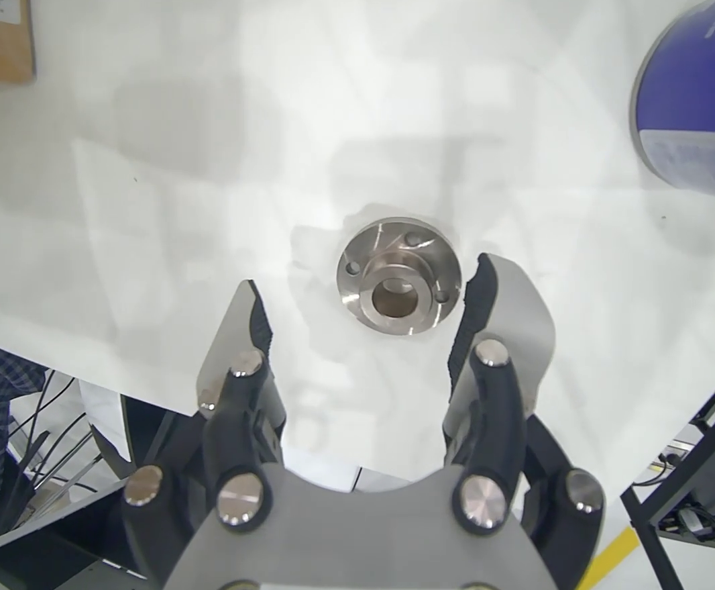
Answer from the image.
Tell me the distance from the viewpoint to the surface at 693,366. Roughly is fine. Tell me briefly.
Close to 14 centimeters.
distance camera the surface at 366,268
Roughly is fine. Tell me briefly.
Around 12 centimeters.
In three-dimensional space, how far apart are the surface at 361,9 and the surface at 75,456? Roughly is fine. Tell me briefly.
They're about 194 centimeters apart.
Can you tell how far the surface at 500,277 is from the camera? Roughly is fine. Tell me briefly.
The depth is 10 centimeters.
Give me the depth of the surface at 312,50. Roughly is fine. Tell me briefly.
Depth: 12 centimeters.
